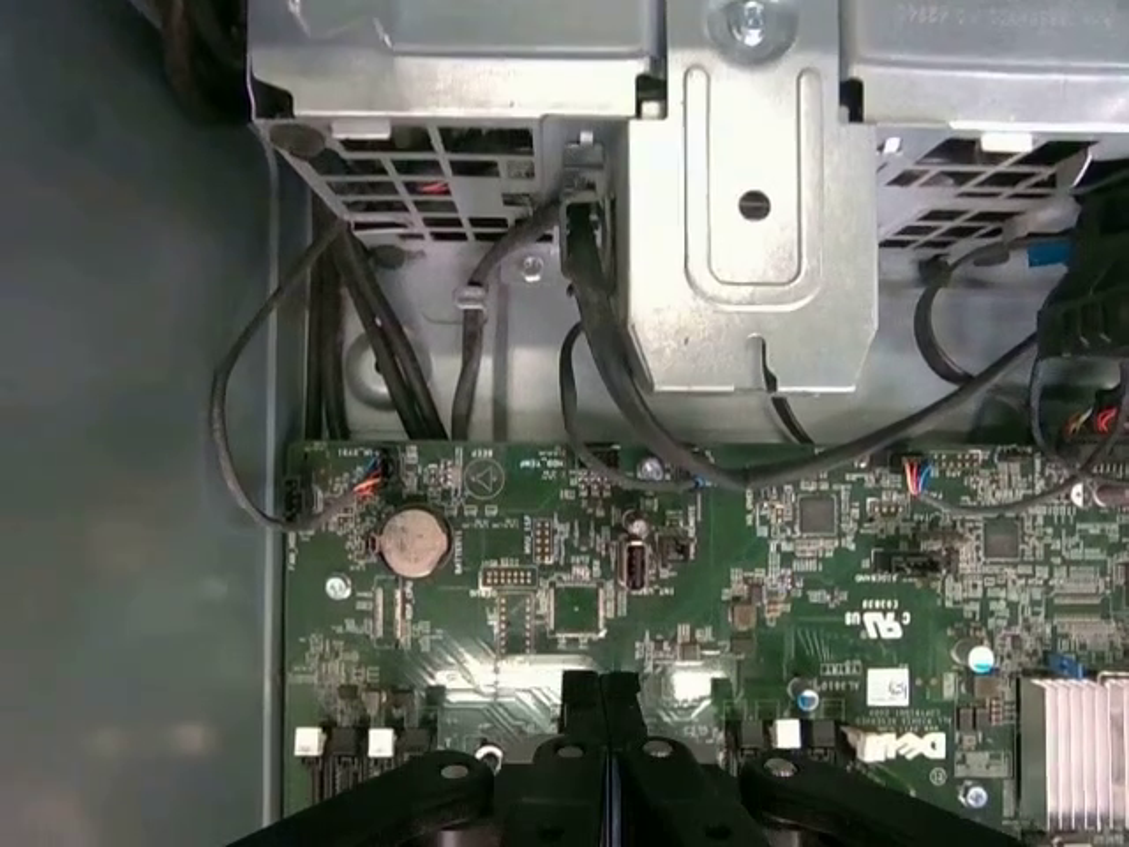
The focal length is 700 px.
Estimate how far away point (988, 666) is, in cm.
20.6
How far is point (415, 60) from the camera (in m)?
0.135
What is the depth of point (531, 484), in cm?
21.4
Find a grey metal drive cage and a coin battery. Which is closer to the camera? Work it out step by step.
Grey metal drive cage: at (750, 212), depth ≈ 13.5 cm
Coin battery: at (418, 539), depth ≈ 20.6 cm
Depths: 13.5 < 20.6
Answer: grey metal drive cage
